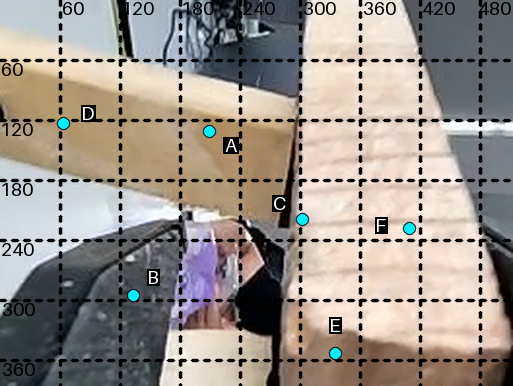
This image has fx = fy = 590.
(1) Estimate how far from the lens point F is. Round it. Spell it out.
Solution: Three inches
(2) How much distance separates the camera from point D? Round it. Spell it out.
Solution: Seven inches
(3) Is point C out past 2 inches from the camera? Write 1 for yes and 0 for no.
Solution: 1
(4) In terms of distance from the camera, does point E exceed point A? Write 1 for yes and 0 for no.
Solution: 0
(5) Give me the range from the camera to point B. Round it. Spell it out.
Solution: Three inches
